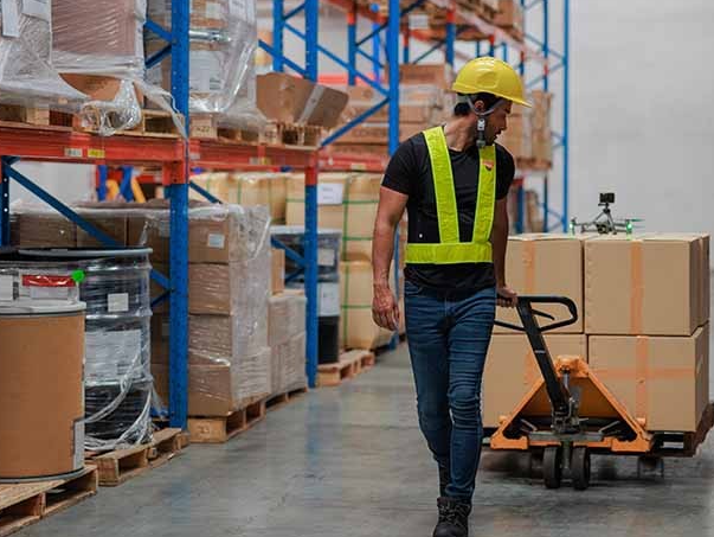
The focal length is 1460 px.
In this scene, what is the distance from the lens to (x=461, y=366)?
5.63m

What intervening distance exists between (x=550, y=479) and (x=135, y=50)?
291 centimetres

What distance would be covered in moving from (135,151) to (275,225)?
15.8 ft

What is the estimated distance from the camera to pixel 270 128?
30.8 feet

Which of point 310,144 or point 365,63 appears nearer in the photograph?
point 310,144

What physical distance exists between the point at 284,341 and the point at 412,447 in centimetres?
166

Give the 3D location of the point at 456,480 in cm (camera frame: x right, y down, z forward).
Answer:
(39, 83, 575)

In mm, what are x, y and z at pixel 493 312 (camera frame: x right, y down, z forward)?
(534, 172, 5712)

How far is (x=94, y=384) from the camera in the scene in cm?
705

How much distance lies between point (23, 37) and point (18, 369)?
1383 millimetres

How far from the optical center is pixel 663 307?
7026mm

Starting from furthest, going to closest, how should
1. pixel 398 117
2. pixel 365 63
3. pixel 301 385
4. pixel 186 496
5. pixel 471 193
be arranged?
pixel 365 63
pixel 398 117
pixel 301 385
pixel 186 496
pixel 471 193

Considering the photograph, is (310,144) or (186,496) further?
(310,144)

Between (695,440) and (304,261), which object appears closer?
(695,440)

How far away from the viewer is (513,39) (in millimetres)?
18473

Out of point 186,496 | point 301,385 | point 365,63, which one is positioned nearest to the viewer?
point 186,496

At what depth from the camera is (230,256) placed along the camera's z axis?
324 inches

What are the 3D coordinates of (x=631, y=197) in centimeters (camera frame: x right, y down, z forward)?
(471, -122, 2488)

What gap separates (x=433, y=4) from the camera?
14.4 m

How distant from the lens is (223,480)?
720cm

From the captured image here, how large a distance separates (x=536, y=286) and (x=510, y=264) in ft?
0.56

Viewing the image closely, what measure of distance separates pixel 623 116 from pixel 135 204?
17775 millimetres

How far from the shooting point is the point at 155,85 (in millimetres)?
7850
